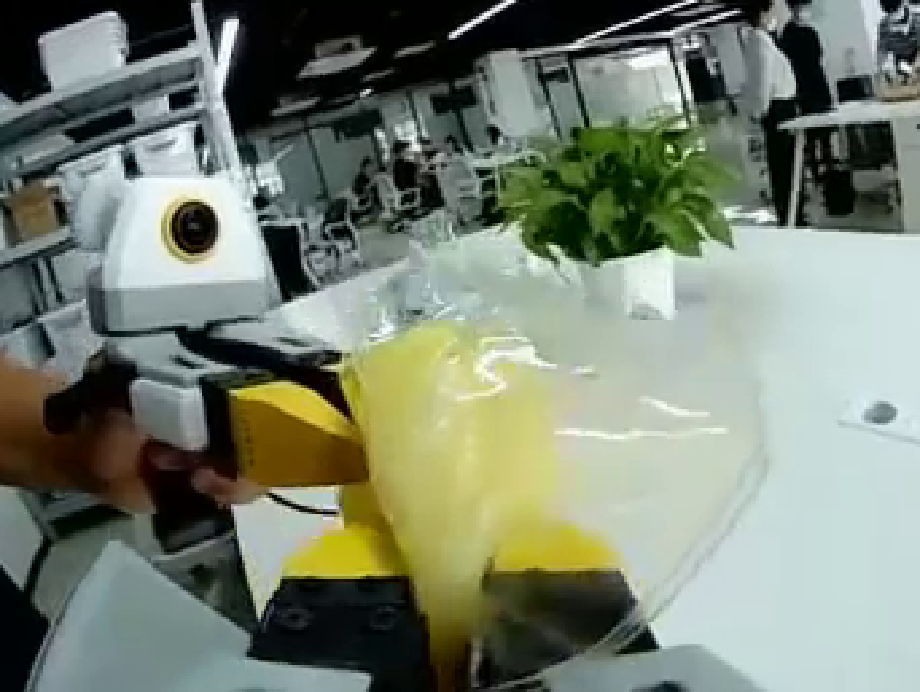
Check whether the width of the plant is under 5 in. Return a boolean.
Answer: false
Estimate the distance from the camera to the plant. Reply in plain English.
Answer: Measured from the camera, the plant is 30.8 in away.
Please estimate the real-world length of the plant, taking its longest visible dimension. Reply in plain English.
Answer: Lengthwise, the plant comes in at around 12.8 in.
